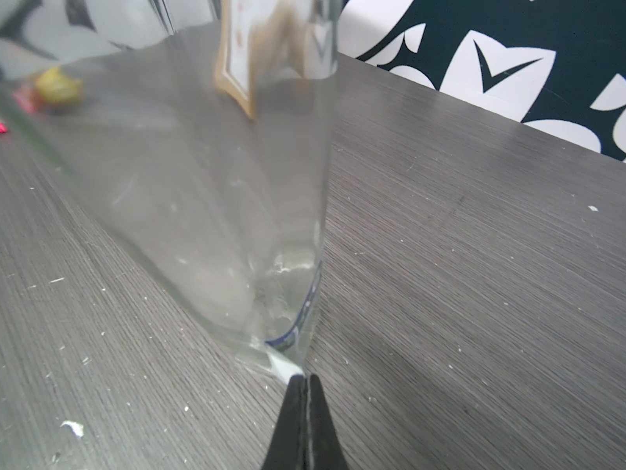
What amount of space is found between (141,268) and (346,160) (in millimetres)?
228

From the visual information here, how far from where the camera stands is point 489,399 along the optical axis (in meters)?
0.166

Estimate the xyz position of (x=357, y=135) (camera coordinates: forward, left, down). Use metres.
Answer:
(0.337, -0.055, -0.118)

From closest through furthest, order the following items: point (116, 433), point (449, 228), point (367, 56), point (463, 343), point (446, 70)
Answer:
1. point (116, 433)
2. point (463, 343)
3. point (449, 228)
4. point (446, 70)
5. point (367, 56)

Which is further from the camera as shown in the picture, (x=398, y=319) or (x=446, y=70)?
(x=446, y=70)

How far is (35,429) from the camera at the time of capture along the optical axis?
15.6 centimetres

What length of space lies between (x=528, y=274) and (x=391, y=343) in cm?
13.4

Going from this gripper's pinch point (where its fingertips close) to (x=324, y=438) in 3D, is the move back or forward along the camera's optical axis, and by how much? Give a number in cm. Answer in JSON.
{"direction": "back", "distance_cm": 2.6}

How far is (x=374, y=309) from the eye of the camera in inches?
7.84

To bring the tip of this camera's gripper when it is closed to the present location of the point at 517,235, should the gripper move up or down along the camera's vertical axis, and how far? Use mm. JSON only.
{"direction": "up", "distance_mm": 50}

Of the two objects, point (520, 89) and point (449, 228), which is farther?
point (520, 89)

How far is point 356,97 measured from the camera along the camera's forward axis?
39.9 cm

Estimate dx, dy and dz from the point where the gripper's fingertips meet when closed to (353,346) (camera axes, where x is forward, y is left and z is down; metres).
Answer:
(0.088, -0.029, 0.021)

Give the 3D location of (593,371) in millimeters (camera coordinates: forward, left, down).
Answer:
(176, -185, 84)

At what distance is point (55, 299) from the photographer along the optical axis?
0.204m

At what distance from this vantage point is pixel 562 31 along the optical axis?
30.1cm

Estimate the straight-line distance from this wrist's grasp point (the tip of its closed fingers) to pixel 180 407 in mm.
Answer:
116

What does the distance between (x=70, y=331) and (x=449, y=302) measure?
0.930 feet

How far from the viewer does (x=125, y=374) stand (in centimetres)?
17.3

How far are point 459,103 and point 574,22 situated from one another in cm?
12.7

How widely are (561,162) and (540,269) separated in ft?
0.560

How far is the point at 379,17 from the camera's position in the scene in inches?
16.71

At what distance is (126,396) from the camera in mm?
166

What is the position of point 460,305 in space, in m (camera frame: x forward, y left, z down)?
(0.202, -0.112, 0.050)

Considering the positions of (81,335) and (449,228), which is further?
(449,228)

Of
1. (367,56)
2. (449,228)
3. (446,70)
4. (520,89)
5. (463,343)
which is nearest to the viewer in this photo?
(463,343)

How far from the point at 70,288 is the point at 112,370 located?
3.31 inches
